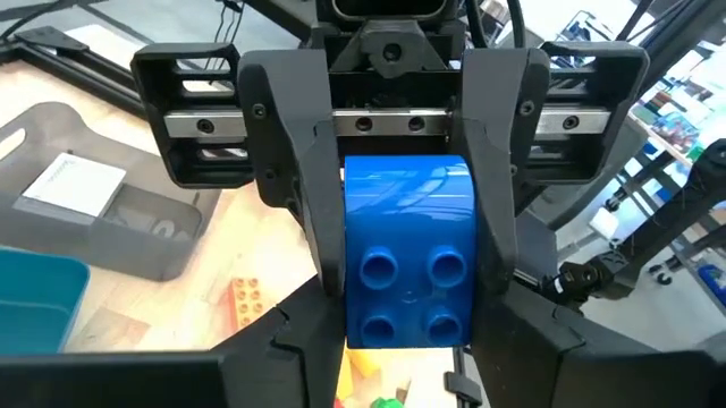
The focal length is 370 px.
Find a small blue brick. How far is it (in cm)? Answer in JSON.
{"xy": [410, 192], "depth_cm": 9.0}
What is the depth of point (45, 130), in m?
0.383
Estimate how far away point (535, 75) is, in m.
0.123
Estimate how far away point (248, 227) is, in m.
0.505
